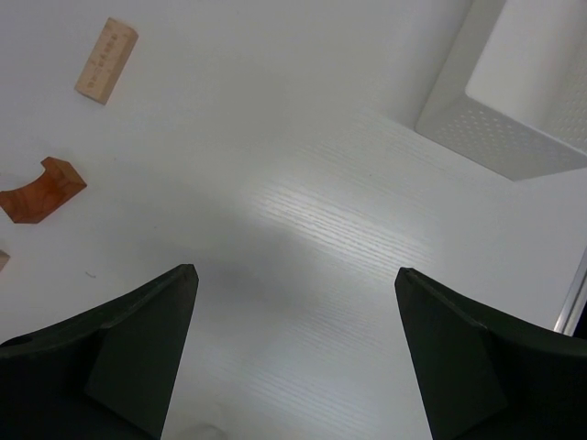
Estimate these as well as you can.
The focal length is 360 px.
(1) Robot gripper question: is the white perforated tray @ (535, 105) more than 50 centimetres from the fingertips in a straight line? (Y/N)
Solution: N
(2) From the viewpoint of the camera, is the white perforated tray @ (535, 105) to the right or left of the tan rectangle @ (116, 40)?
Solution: right
